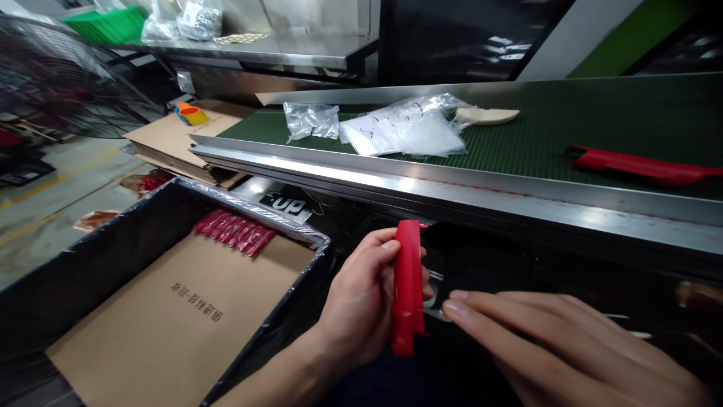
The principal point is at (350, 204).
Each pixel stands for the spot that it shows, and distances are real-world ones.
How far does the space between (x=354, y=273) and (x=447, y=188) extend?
0.668 feet

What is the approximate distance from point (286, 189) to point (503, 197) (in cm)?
60.7

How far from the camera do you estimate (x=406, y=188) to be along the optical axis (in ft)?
0.882

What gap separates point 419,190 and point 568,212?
0.530 ft

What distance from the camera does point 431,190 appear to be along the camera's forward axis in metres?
0.256

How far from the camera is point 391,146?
32.3 cm

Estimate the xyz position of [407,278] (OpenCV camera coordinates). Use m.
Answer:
(0.045, 0.077, 0.141)

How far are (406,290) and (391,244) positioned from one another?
0.046 metres

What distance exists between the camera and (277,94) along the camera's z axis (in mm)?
652

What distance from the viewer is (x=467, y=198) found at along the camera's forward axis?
0.237 m

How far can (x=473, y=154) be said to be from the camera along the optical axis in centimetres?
29.5

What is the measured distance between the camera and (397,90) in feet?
1.609

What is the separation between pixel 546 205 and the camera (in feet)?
0.692

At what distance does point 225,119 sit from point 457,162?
96.0 centimetres

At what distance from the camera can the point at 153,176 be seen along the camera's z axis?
1.057 metres

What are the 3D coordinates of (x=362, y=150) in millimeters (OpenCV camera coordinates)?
(23, -134, 337)

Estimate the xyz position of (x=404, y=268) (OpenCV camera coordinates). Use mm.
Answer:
(44, 68, 146)
